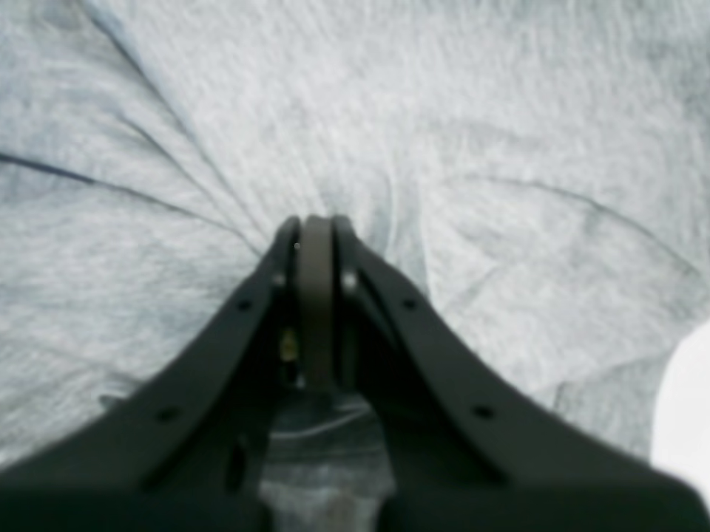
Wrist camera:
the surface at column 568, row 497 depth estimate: 4 centimeters
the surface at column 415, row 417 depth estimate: 7 centimeters
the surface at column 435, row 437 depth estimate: 6 centimeters
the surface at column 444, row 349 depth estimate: 7 centimeters
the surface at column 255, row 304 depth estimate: 8 centimeters
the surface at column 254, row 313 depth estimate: 8 centimeters
